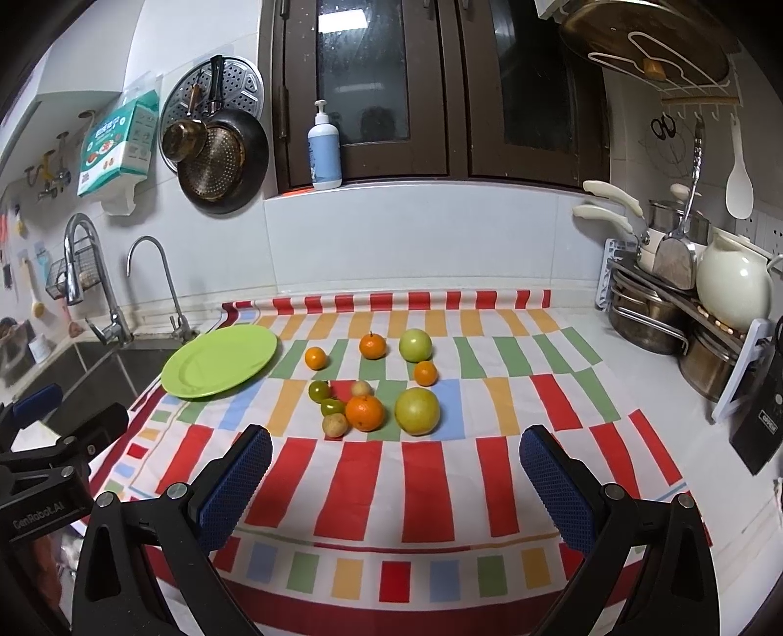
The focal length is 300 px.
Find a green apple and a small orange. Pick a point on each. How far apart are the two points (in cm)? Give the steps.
Green apple: at (414, 343), depth ~ 42.6 cm
Small orange: at (365, 414), depth ~ 31.0 cm
Difference across the image ~ 9.3 cm
Depth difference = 42.6 - 31.0 = 11.6 cm
Distance = sqrt(difference across the image**2 + depth difference**2) = sqrt(9.3**2 + 11.6**2) = 14.9 cm
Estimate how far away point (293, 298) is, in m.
0.594
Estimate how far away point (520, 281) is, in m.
0.584
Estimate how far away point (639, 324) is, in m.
0.423
